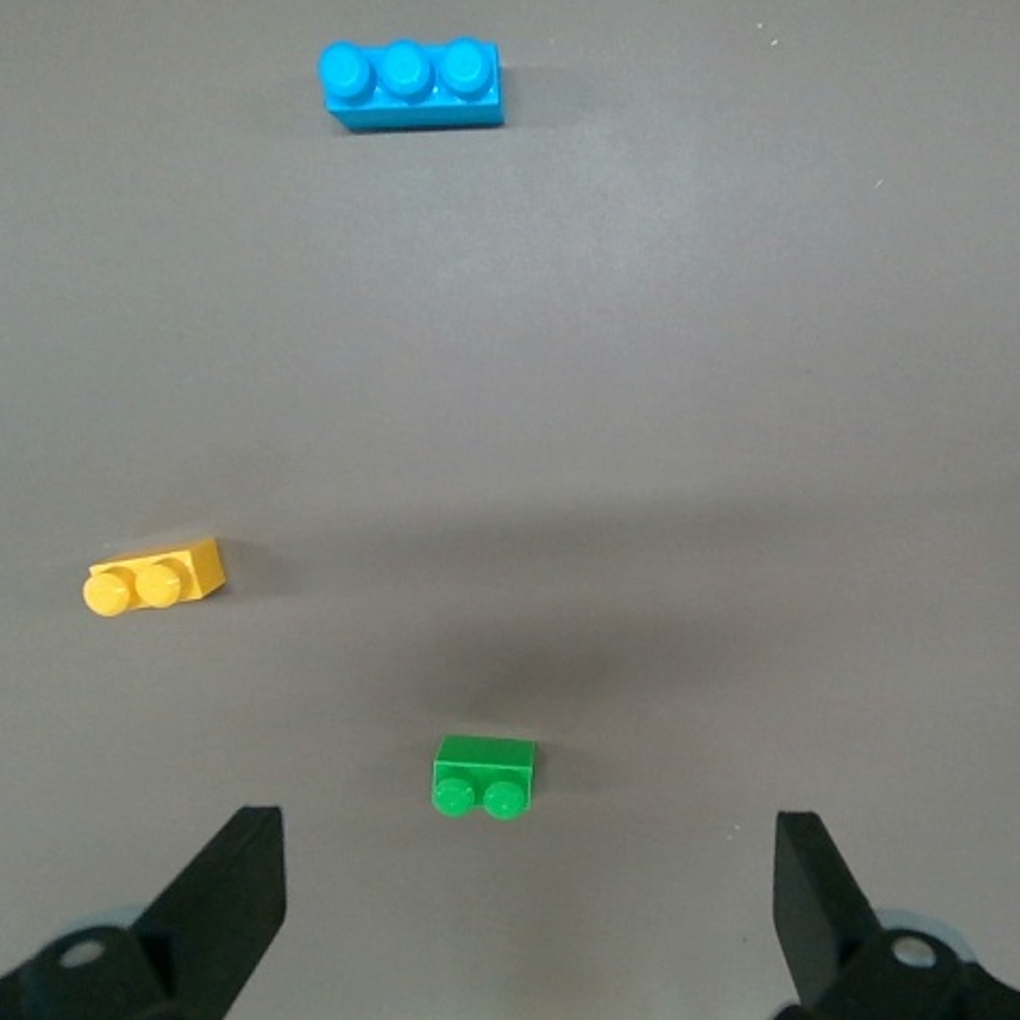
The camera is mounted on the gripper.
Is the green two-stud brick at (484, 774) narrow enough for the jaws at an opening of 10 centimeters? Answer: Yes
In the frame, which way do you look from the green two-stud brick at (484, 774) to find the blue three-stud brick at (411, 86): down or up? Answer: up
